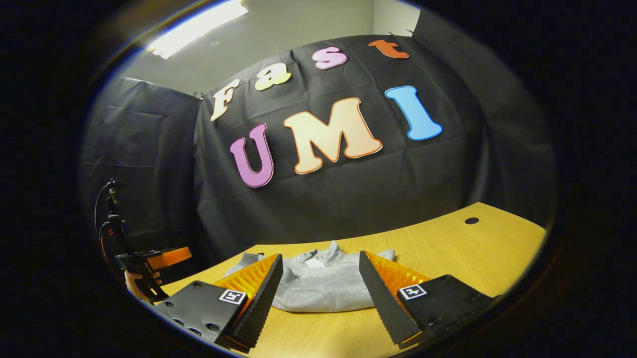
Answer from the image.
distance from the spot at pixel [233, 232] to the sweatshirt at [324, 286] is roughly 73.3 cm
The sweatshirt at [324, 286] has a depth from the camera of 31.2 cm.
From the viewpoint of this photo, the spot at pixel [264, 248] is 73.1 cm away.
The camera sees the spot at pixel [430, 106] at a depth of 51.3 cm.
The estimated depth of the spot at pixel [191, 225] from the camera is 81.2 cm.
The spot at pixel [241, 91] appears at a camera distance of 77.5 cm.
